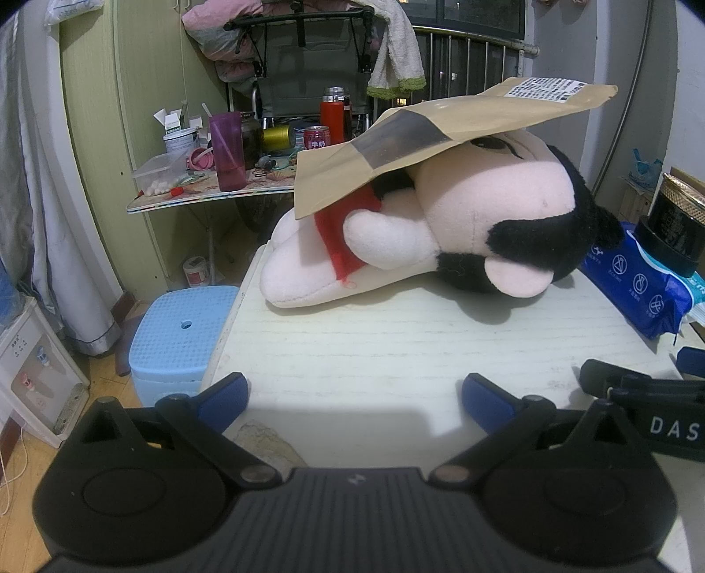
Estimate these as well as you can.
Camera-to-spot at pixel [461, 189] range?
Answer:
Estimated at 0.163 meters.
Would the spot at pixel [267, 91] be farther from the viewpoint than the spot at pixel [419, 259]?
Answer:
Yes
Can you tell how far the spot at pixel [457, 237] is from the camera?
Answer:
Somewhere near 0.175 meters.
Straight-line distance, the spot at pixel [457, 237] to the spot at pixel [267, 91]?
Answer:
It comes to 1.291 meters.
